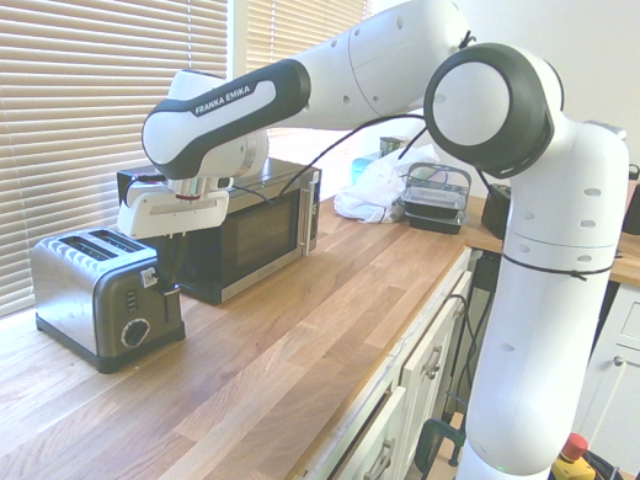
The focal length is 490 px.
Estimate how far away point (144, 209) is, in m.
0.73
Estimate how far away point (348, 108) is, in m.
0.55
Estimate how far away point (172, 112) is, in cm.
60.1
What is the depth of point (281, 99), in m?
0.54
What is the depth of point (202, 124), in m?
0.59
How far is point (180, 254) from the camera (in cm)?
85.2
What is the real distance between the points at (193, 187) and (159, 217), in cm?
7.1
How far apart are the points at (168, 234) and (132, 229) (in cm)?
7.8
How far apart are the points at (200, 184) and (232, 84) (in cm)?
23.8
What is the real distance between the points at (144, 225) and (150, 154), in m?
0.16
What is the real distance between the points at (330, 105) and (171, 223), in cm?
37.5
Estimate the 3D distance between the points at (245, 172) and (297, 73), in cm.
21.6
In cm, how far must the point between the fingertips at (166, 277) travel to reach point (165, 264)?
3.5
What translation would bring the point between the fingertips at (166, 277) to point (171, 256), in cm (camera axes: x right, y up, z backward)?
1.9, 3.5, 3.0
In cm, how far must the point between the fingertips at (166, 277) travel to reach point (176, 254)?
5.3
